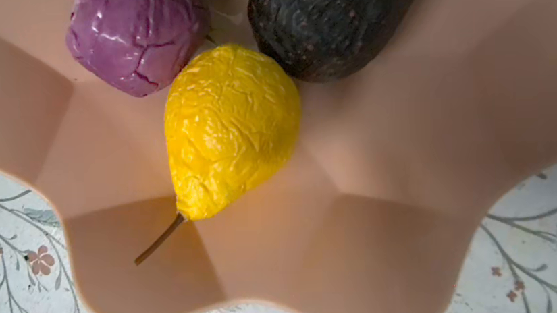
Locate the fruit bowl @ (516, 70) first; is the yellow fruit @ (233, 112) on its left or right side in the image?
=> Left
Which horizontal direction in the frame leads the fruit bowl @ (516, 70) to the purple ball?
=> Left
I'm curious, is the yellow fruit @ (233, 112) narrower than 3 inches?
=> Yes
In this photo, would you say the purple ball is down or up from the fruit bowl @ (516, 70)?
=> Up
